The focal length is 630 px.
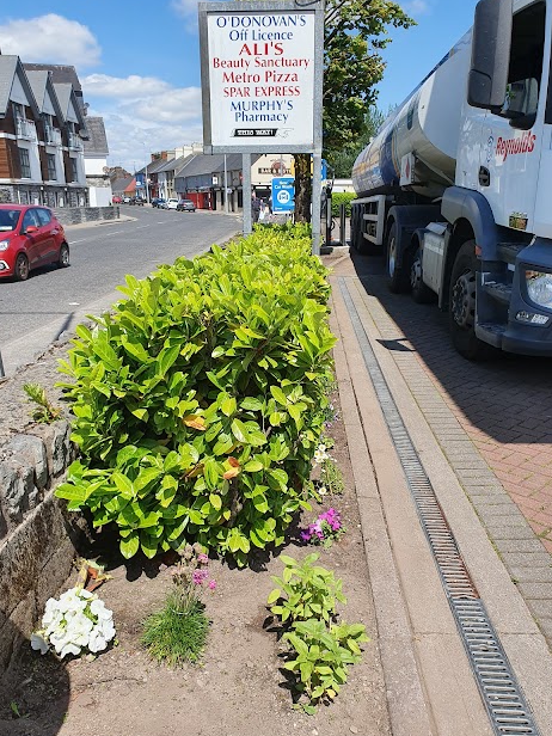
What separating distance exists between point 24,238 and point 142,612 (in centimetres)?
1312

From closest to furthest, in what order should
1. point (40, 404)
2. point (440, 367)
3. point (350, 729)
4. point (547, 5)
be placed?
point (350, 729) → point (40, 404) → point (547, 5) → point (440, 367)

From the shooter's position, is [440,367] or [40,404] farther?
[440,367]

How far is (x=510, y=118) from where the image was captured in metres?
5.35

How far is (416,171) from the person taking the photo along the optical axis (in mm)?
9494

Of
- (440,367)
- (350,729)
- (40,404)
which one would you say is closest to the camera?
(350,729)

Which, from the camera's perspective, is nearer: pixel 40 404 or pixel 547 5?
pixel 40 404

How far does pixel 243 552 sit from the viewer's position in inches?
118

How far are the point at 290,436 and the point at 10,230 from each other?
42.8 ft

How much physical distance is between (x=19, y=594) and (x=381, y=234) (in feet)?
37.7

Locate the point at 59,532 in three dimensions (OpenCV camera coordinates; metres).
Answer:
(-0.94, 0.71, 2.73)

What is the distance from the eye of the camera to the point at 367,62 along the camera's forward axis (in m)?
17.0

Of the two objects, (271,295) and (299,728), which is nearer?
(299,728)

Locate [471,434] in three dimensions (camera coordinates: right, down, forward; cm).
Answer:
(151, 51, 487)

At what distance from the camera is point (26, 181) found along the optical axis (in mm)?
49222

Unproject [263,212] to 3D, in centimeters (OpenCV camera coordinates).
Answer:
(-82, -1027, 4143)

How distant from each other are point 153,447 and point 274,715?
1233mm

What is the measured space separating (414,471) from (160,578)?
1.97 meters

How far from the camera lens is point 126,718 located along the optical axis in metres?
2.21

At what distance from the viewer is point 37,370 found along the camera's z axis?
349 centimetres

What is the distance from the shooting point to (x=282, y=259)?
15.3 feet

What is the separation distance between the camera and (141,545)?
112 inches

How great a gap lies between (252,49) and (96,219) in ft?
143
